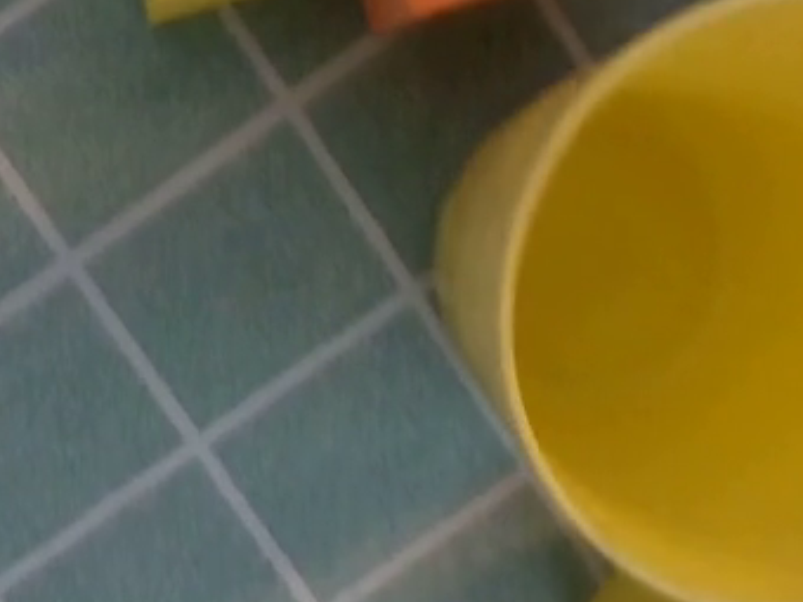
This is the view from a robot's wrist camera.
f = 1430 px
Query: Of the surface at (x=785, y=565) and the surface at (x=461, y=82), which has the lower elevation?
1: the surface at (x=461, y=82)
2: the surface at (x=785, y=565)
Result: 1: the surface at (x=461, y=82)
